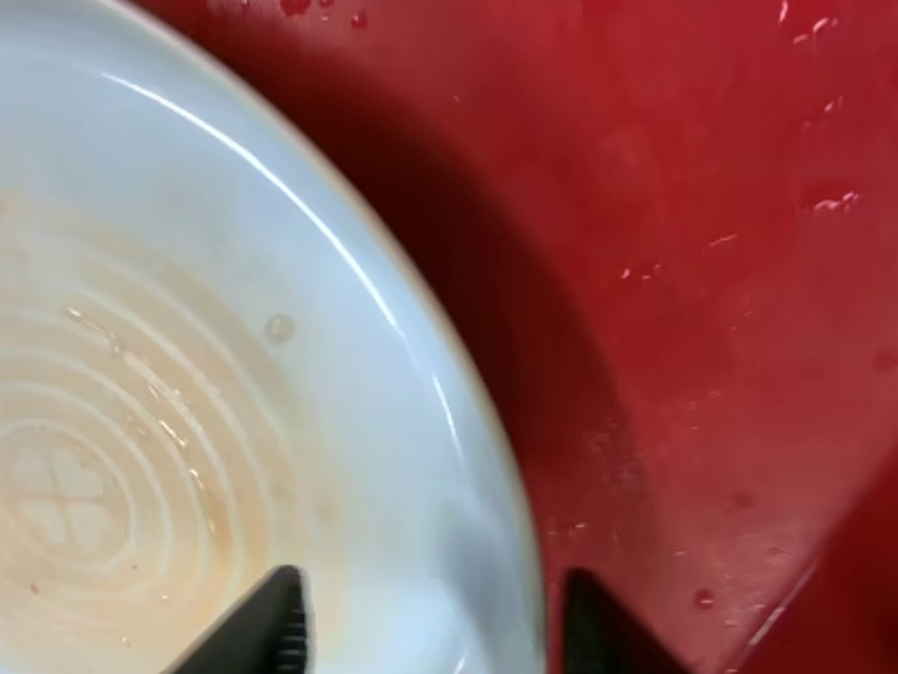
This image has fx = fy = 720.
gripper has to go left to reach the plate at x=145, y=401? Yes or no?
Yes.
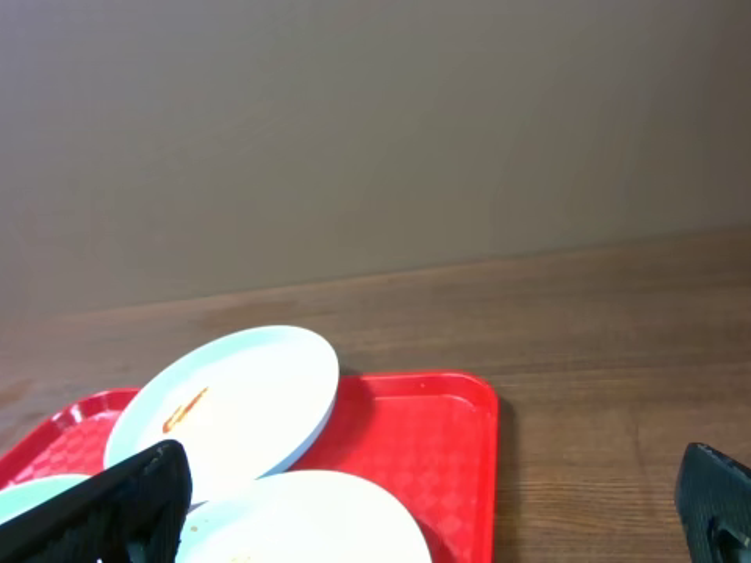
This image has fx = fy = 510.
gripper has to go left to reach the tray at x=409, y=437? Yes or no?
Yes.
